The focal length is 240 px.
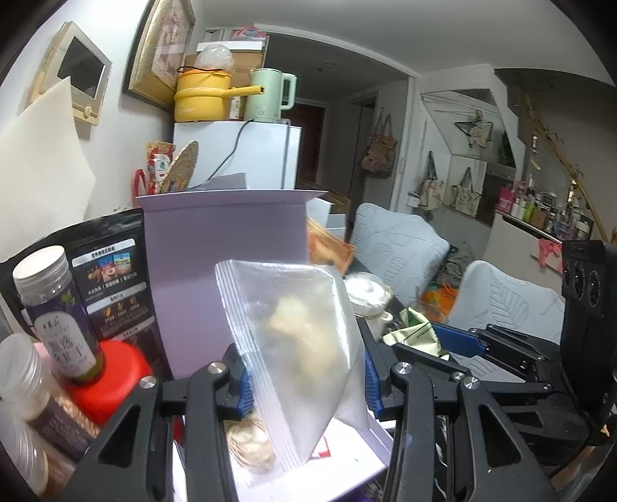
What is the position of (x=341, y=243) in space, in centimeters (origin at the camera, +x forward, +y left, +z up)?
(33.3, -4.9, 2.6)

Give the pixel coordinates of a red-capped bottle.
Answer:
(112,382)

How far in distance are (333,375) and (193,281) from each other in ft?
0.76

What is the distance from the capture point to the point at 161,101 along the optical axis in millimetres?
585

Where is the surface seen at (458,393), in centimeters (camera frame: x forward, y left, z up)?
(6.3, -5.5, -4.8)

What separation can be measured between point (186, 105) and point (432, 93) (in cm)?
184.8

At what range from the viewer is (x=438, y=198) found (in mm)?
1927

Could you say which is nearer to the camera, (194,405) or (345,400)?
(194,405)

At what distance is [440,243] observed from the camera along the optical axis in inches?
21.93

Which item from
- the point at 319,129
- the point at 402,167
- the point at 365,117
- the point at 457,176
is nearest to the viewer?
the point at 402,167

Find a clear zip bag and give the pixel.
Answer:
(305,348)

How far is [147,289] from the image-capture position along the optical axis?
0.24 metres

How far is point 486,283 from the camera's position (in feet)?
1.39

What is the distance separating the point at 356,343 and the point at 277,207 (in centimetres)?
24.8

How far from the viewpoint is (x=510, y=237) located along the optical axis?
1201mm

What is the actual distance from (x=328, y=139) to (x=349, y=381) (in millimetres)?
3871

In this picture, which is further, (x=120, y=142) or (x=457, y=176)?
(x=457, y=176)

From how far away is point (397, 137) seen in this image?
1827mm

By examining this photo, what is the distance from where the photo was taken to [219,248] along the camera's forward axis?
281 mm
